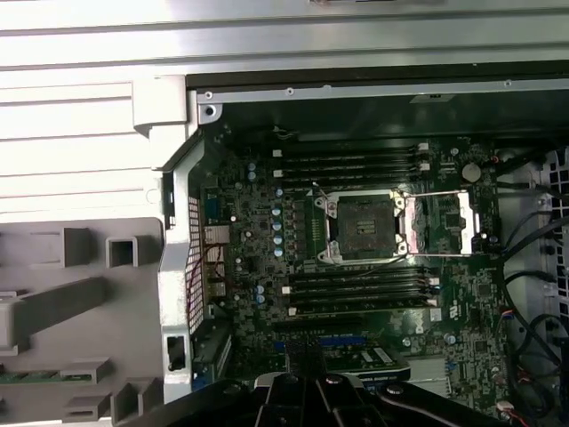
What's the depth to the spot at <452, 22>? (in centimeters)
about 39.2 cm
Give the depth of the spot at <455, 349> relative to the camera. (in centimeters)
about 36.4 cm
Which of the two, the spot at <185, 119> or the spot at <444, 342>, is further from the camera?
the spot at <444, 342>
